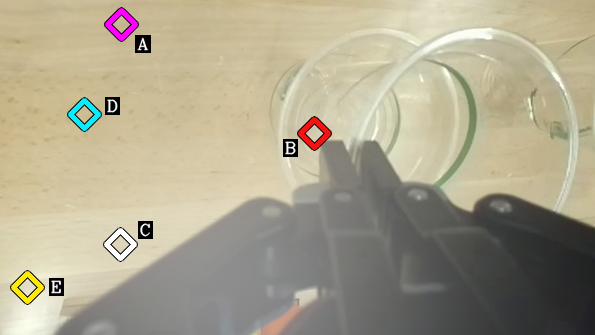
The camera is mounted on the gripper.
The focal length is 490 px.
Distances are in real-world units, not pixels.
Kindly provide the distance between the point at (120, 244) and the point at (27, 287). about 59 mm
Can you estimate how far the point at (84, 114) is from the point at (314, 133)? about 134 mm
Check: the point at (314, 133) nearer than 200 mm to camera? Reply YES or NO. NO
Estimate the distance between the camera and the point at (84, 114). about 282 mm
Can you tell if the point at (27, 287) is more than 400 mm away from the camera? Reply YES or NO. NO
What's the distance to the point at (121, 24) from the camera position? about 278 mm
